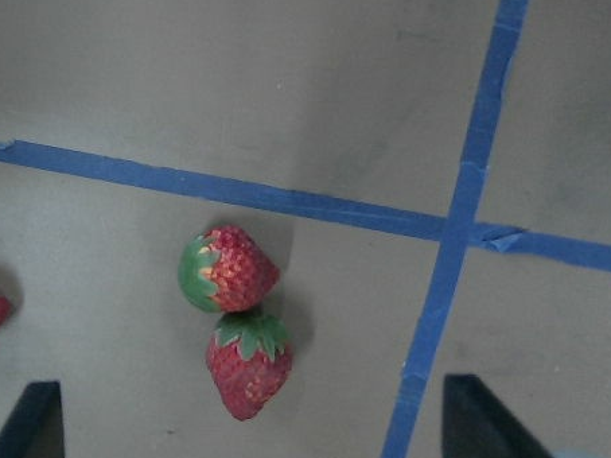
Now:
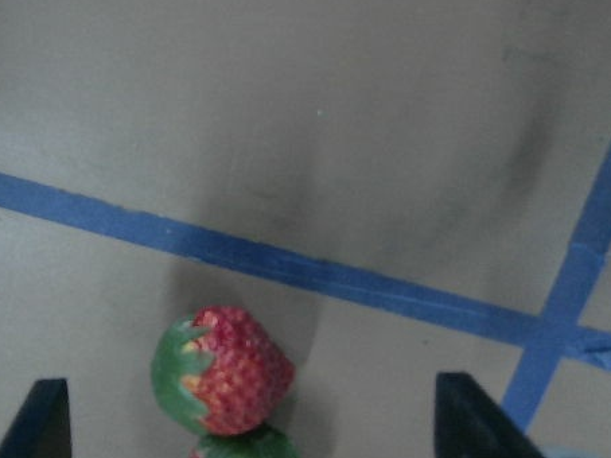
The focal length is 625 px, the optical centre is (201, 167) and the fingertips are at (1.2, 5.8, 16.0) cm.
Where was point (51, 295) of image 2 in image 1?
[102, 235]
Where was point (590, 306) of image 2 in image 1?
[481, 206]
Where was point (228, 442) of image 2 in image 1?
[235, 319]
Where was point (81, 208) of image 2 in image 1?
[120, 168]
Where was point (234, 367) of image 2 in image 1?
[235, 259]
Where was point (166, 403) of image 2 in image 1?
[189, 290]
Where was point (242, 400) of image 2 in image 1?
[241, 281]
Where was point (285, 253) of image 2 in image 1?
[265, 188]
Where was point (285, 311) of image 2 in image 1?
[269, 230]
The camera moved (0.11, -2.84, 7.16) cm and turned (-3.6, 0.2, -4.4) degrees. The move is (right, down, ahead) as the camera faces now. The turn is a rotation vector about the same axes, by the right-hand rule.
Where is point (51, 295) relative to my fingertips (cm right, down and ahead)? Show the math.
In image 1: (102, 235)
Lens distortion: small
With the camera's turn undone = (102, 235) rotated by (3.6, -0.2, 4.4) degrees = (97, 188)
Disparity in y = 188 - 295 = -107 px
Pixels from centre = 188 - 167 = 21 px
Depth = (focal length * move down - pixels from centre * move ahead) / disparity = (625 * (-2.84) - 21 * 7.16) / (-107) = (-1775 - 150.36) / (-107) = -1925.36 / (-107) = 18.0 cm
Right of the camera = (x - centre x) * depth / focal length = (51 - 201) * 18.0 / 625 = -4.3 cm
Down from the camera = (y - centre y) * depth / focal length = (295 - 167) * 18.0 / 625 = 3.7 cm
Offset = (right, down, depth) - fingertips = (-4.3, 3.7, 18.0) - (1.2, 5.8, 16.0) = (-5.5, -2.1, 2.0) cm
Between the fingers? no
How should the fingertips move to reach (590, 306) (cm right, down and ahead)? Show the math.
In image 1: (481, 206)
Lens distortion: small
With the camera's turn undone = (481, 206) rotated by (3.6, -0.2, 4.4) degrees = (475, 188)
Disparity in y = 188 - 306 = -118 px
Pixels from centre = 188 - 167 = 21 px
Depth = (focal length * move down - pixels from centre * move ahead) / disparity = (625 * (-2.84) - 21 * 7.16) / (-118) = (-1775 - 150.36) / (-118) = -1925.36 / (-118) = 16.3 cm
Right of the camera = (x - centre x) * depth / focal length = (590 - 201) * 16.3 / 625 = 10.1 cm
Down from the camera = (y - centre y) * depth / focal length = (306 - 167) * 16.3 / 625 = 3.6 cm
Offset = (right, down, depth) - fingertips = (10.1, 3.6, 16.3) - (1.2, 5.8, 16.0) = (8.9, -2.2, 0.3) cm
Between the fingers? no
